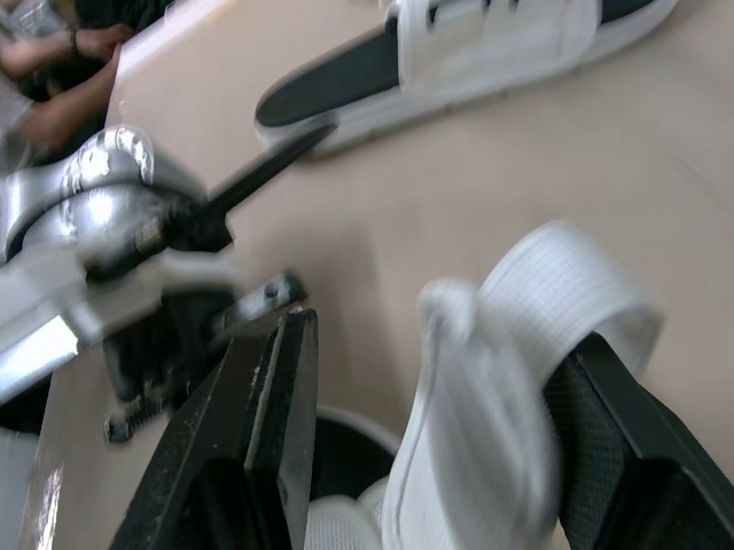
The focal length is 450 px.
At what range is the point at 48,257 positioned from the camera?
12.9 centimetres

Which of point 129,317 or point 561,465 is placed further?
point 129,317

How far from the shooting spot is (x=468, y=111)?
0.925ft

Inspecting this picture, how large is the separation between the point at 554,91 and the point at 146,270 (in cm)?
24.5

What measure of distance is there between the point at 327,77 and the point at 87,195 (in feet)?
0.633

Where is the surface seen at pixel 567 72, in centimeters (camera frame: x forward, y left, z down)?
(26.9, -12.3, -12.6)

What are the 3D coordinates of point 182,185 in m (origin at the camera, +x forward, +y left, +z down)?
(0.222, 0.091, -0.047)

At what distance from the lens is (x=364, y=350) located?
22.3 centimetres

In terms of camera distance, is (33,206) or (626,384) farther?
(33,206)

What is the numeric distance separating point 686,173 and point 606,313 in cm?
18.2

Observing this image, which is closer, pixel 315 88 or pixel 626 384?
pixel 626 384

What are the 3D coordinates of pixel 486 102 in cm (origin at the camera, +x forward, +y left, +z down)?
(28.1, -7.7, -11.1)

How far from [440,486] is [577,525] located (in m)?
0.024

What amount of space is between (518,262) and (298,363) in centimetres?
4.5

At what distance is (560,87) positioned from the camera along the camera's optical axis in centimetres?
26.4

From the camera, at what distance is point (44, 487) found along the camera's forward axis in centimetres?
27.0

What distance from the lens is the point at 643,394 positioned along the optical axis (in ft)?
0.208

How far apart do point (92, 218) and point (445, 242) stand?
0.169 metres

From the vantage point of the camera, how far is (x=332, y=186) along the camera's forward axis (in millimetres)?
296

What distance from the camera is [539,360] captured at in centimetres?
7.2

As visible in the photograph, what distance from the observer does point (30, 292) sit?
0.411ft

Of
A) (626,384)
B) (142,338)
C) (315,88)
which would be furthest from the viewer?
(315,88)

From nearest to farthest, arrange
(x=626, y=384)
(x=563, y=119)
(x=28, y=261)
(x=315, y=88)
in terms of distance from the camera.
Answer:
(x=626, y=384)
(x=28, y=261)
(x=563, y=119)
(x=315, y=88)
